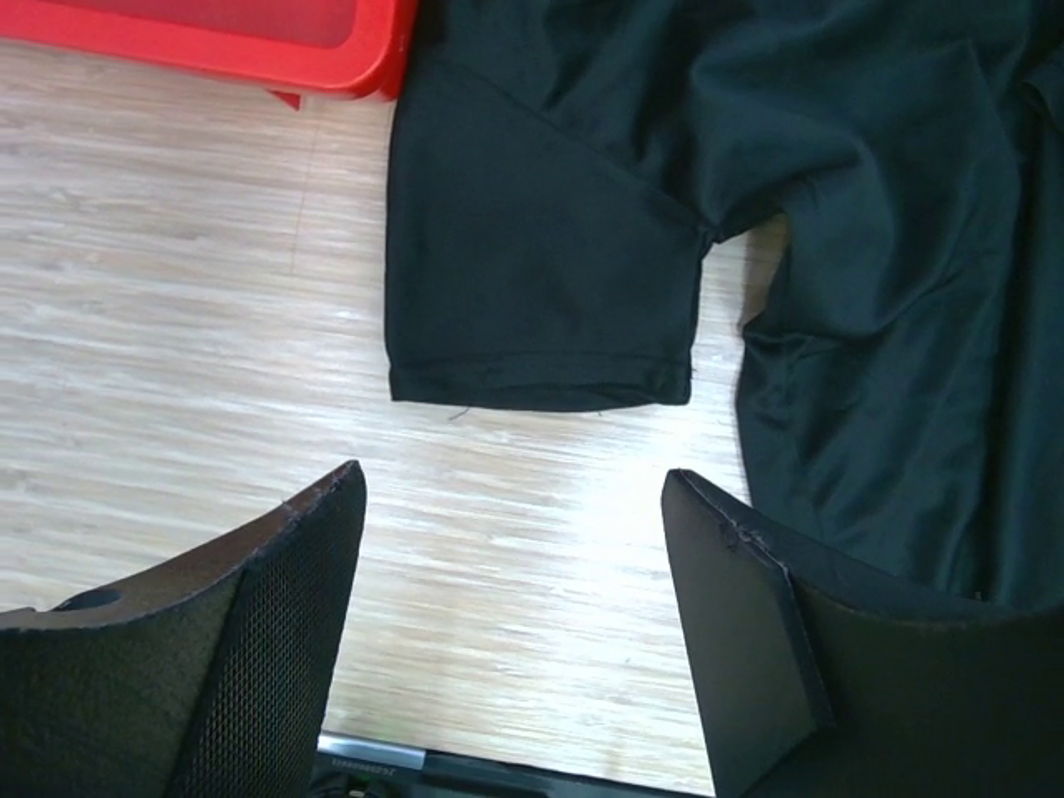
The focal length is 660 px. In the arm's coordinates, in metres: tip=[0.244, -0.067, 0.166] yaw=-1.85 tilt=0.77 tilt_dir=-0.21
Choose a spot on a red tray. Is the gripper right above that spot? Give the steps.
Red tray: pixel (286, 45)
Where the gripper would land: (545, 406)
Gap right in the image: about -0.083 m
Gap up in the image: about 0.128 m
Image right, in the arm's axes = (cos(yaw), sin(yaw)) = (cos(-1.85), sin(-1.85)) = (-0.276, -0.961)
Image up, in the arm's axes = (-sin(yaw), cos(yaw)) = (0.961, -0.276)
Move = gap right * image right + gap up * image up = -0.083 * (-0.276, -0.961) + 0.128 * (0.961, -0.276) = (0.146, 0.044) m
New position = tip + move = (0.244, -0.067) + (0.146, 0.044) = (0.390, -0.023) m
Length of the move = sqrt(0.146^2 + 0.044^2) = 0.152 m
Lined up (within 0.02 m)? 0.152 >= 0.02, so no
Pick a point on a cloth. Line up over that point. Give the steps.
Cloth: pixel (582, 142)
Where the gripper would land: (545, 406)
Gap right in the image: about 0.016 m
Gap up in the image: about 0.116 m
Image right, in the arm's axes = (cos(yaw), sin(yaw)) = (cos(-1.85), sin(-1.85)) = (-0.276, -0.961)
Image up, in the arm's axes = (-sin(yaw), cos(yaw)) = (0.961, -0.276)
Move = gap right * image right + gap up * image up = 0.016 * (-0.276, -0.961) + 0.116 * (0.961, -0.276) = (0.107, -0.047) m
New position = tip + move = (0.244, -0.067) + (0.107, -0.047) = (0.351, -0.114) m
Length of the move = sqrt(0.107^2 + (-0.047)^2) = 0.117 m
Lined up before the move (within 0.02 m)? 0.117 >= 0.02, so no
